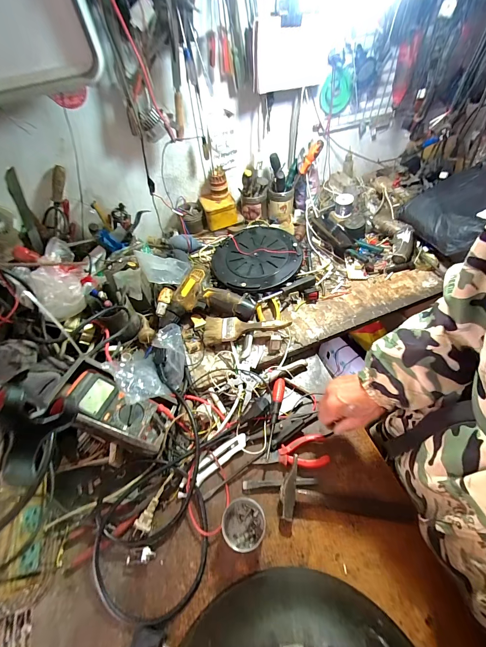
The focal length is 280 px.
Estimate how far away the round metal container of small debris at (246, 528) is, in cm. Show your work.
Edges: (244, 496), (244, 554)
True span across the view ≈ 9.1 cm
Apparent span = 554 − 496 = 58 px
Depth = focal length × true span / apparent span = 280 × 9.1 / 58 = 43.9 cm
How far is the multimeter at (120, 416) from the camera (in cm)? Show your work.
Edges: (68, 388), (163, 439)
True span across the view ≈ 19.2 cm
Apparent span = √((163 − 68)² + (439 − 388)²) = 108 px
Depth = focal length × true span / apparent span = 280 × 19.2 / 108 = 49.8 cm
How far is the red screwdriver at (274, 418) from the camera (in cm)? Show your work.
Edges: (281, 377), (267, 453)
True span across the view ≈ 15.3 cm
Apparent span = √((281 − 267)² + (453 − 377)²) = 77 px
Depth = focal length × true span / apparent span = 280 × 15.3 / 77 = 55.6 cm
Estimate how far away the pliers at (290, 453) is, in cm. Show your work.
Edges: (259, 464), (327, 455)
True span across the view ≈ 12.4 cm
Apparent span = √((327 − 259)² + (464 − 455)²) = 69 px
Depth = focal length × true span / apparent span = 280 × 12.4 / 69 = 50.3 cm
